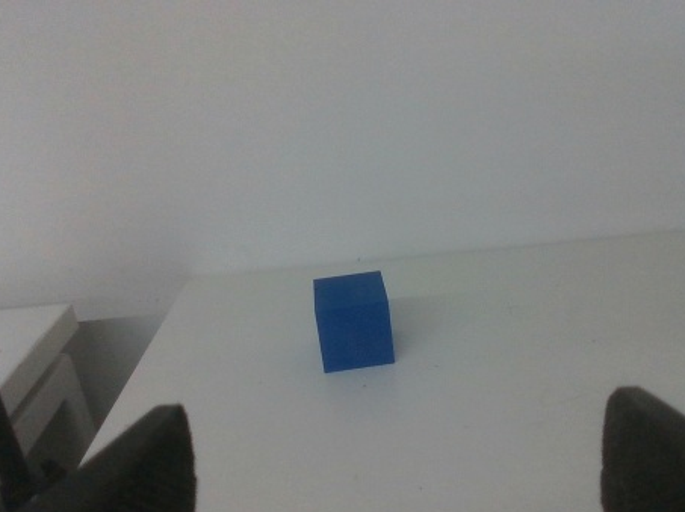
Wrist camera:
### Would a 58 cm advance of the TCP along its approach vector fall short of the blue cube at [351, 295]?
no

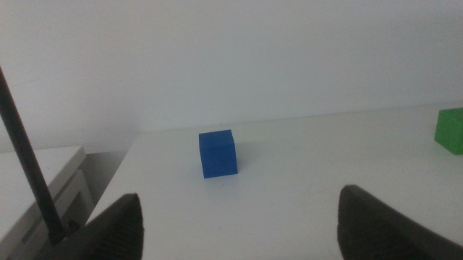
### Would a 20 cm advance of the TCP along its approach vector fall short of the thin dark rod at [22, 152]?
yes

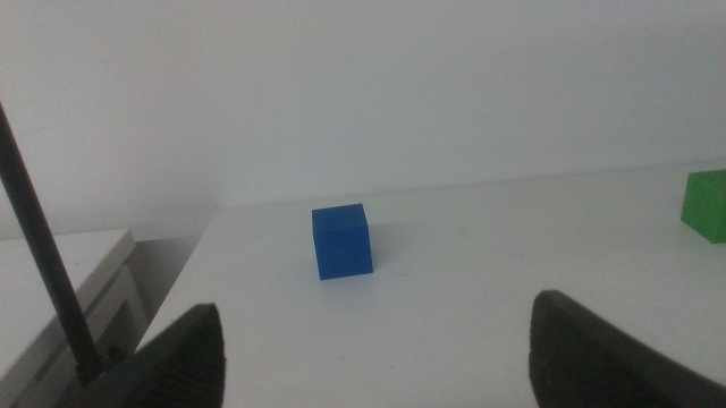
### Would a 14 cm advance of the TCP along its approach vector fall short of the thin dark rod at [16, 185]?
yes

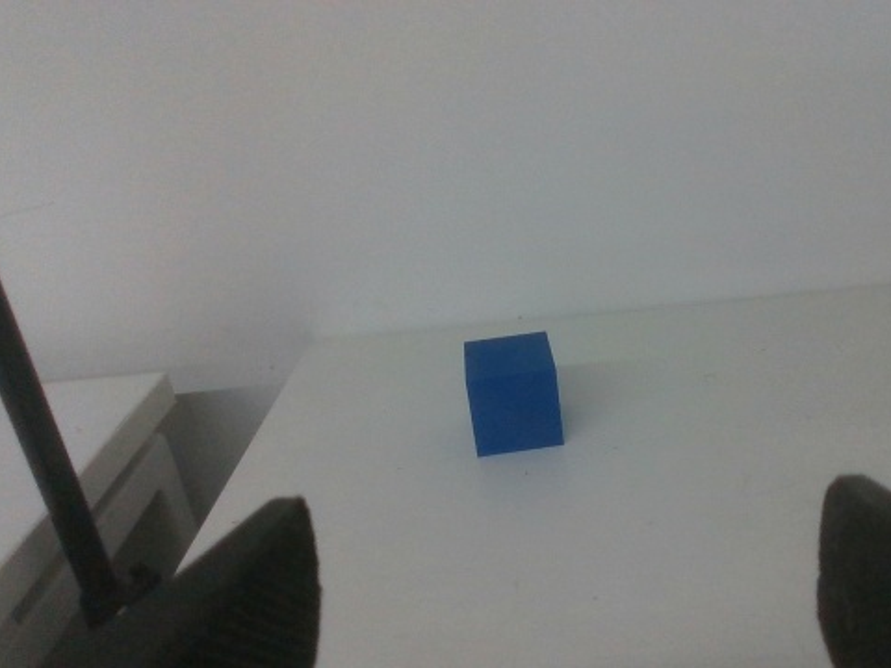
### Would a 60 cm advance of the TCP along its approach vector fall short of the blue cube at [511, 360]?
no

